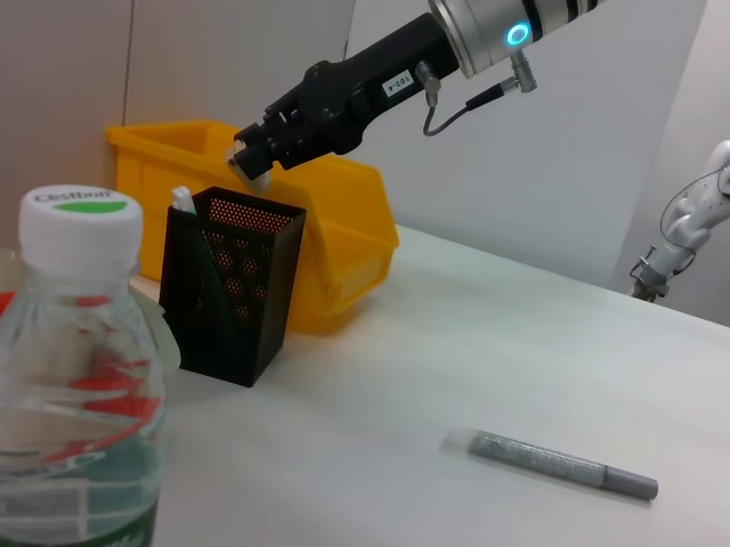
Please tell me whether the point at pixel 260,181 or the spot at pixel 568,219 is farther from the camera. spot at pixel 568,219
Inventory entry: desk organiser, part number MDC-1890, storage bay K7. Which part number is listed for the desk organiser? MDC-1890
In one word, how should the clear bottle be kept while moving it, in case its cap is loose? Upright
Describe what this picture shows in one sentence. A robot arm reaches over a black pen holder in front of a yellow bin on a white table, with a clear bottle in the foreground and a grey pen-like stick lying nearby.
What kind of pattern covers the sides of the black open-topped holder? Small perforated holes
